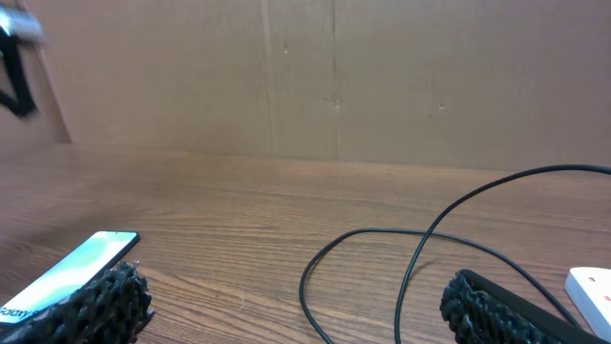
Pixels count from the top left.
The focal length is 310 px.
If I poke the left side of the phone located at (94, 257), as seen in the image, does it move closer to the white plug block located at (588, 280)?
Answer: yes
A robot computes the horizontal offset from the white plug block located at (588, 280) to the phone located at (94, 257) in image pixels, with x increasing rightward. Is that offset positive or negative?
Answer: negative
